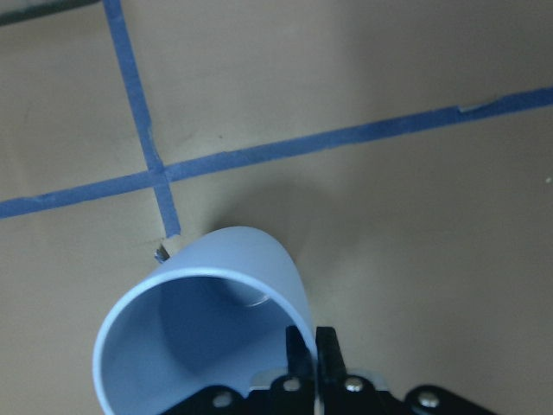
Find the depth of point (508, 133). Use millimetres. 221 millimetres
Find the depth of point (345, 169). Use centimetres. 23.1 centimetres
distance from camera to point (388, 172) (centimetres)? 22.9 centimetres
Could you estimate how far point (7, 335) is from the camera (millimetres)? 268 millimetres
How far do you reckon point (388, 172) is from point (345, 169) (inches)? 1.0 inches
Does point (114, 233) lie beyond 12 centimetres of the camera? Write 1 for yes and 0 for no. 1
